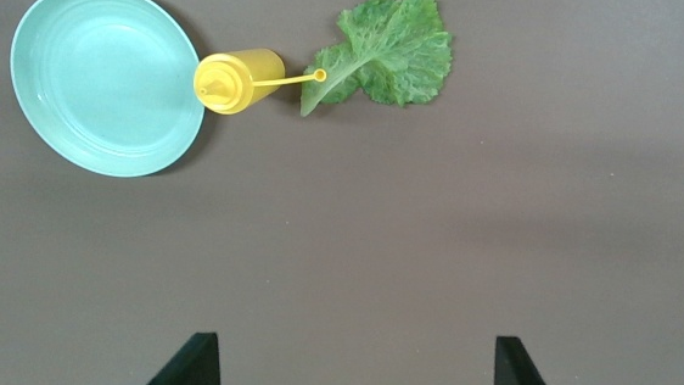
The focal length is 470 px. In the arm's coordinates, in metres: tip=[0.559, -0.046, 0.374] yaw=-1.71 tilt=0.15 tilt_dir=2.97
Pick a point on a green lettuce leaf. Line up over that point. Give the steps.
Green lettuce leaf: pixel (393, 56)
Where the gripper would land: (381, 139)
Gap right in the image ≈ 0.015 m
Gap up in the image ≈ 0.090 m
Image right, in the arm's axes = (cos(yaw), sin(yaw)) = (cos(-1.71), sin(-1.71)) = (-0.139, -0.990)
Image up, in the arm's axes = (-sin(yaw), cos(yaw)) = (0.990, -0.139)
Move = gap right · image right + gap up · image up = 0.015 · (-0.139, -0.990) + 0.090 · (0.990, -0.139) = (0.087, -0.027) m
Target = tip + move = (0.559, -0.046) + (0.087, -0.027) = (0.646, -0.073) m
Length of the move = √(0.087² + (-0.027)²) = 0.091 m
Lined up to begin with (within 0.02 m)? 0.091 ≥ 0.02, so no
